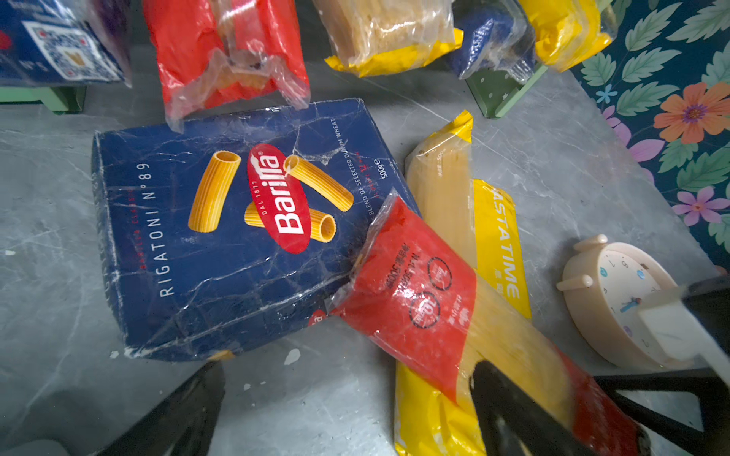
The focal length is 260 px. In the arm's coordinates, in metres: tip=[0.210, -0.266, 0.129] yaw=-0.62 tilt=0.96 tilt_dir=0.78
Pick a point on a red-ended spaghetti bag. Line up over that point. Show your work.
Red-ended spaghetti bag: at (229, 45)
Going straight down, the gripper lands at: (309, 374)
Error right in the picture ≈ -0.058 m
Error up in the picture ≈ 0.114 m
Picture right, in the arm's axes = (cos(yaw), sin(yaw)) = (cos(-0.62), sin(-0.62)) = (0.814, -0.581)
Picture up, in the arm's axes = (-sin(yaw), cos(yaw)) = (0.581, 0.814)
Move = error right × picture right + error up × picture up = -0.058 × (0.814, -0.581) + 0.114 × (0.581, 0.814) = (0.019, 0.126) m
New position = tip + move = (0.210, -0.266) + (0.019, 0.126) = (0.229, -0.140) m
Length of the move = √(0.019² + 0.126²) = 0.127 m
Already lined up (within 0.02 m)? 0.127 ≥ 0.02, so no
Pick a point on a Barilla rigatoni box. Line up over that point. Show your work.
Barilla rigatoni box: at (237, 208)
Going straight down, the gripper lands at: (309, 374)
Error right in the picture ≈ -0.062 m
Error up in the picture ≈ 0.094 m
Picture right, in the arm's axes = (cos(yaw), sin(yaw)) = (cos(-0.62), sin(-0.62)) = (0.814, -0.581)
Picture up, in the arm's axes = (-sin(yaw), cos(yaw)) = (0.581, 0.814)
Move = error right × picture right + error up × picture up = -0.062 × (0.814, -0.581) + 0.094 × (0.581, 0.814) = (0.004, 0.113) m
New position = tip + move = (0.210, -0.266) + (0.004, 0.113) = (0.214, -0.153) m
Length of the move = √(0.004² + 0.113²) = 0.113 m
Already lined up (within 0.02 m)? 0.113 ≥ 0.02, so no
